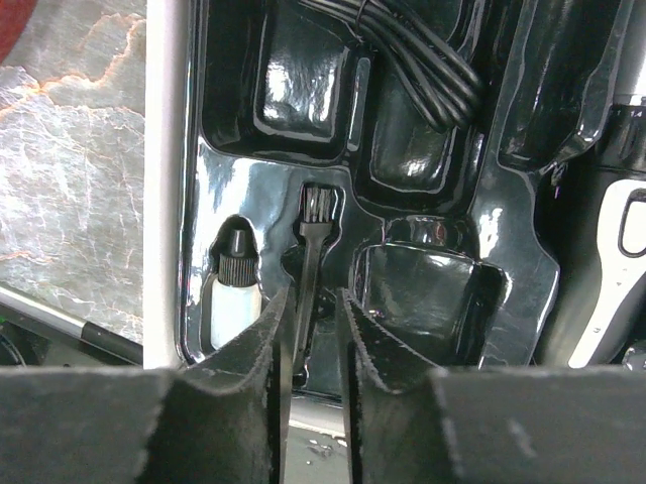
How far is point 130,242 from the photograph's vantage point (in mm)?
217

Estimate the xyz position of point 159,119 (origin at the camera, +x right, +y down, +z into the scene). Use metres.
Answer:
(-0.056, -0.043, 0.135)

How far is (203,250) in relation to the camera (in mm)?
153

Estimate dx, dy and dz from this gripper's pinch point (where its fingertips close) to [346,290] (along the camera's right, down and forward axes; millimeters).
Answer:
(11, -3, -4)

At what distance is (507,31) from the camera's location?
0.414ft

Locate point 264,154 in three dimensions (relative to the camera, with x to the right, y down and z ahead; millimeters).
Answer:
(-21, -33, 146)

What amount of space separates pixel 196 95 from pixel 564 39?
12.3cm

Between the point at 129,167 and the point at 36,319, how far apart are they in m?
0.119

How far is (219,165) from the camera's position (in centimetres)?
14.4

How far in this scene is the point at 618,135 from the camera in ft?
0.419

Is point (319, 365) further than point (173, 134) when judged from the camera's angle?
Yes

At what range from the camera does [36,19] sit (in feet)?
0.628

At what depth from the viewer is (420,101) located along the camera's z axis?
0.136 meters

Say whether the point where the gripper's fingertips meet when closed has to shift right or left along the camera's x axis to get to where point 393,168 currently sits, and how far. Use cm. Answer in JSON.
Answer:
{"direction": "right", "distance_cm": 3.2}

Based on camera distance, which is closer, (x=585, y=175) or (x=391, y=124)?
(x=585, y=175)

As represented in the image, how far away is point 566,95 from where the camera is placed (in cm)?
12.8

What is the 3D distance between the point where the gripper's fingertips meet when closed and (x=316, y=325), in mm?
13

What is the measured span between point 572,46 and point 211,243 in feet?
0.462

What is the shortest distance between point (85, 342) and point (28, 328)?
3.3 centimetres

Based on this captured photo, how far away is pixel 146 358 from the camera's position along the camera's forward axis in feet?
0.526

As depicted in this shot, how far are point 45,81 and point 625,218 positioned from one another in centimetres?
26.3

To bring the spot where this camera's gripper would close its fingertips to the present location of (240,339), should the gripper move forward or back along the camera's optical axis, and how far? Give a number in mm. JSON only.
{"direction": "back", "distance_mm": 53}

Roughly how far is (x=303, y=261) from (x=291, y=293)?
0.050 ft

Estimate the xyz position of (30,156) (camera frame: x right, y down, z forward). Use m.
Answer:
(-0.157, -0.047, 0.212)

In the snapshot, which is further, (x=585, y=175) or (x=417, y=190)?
(x=417, y=190)
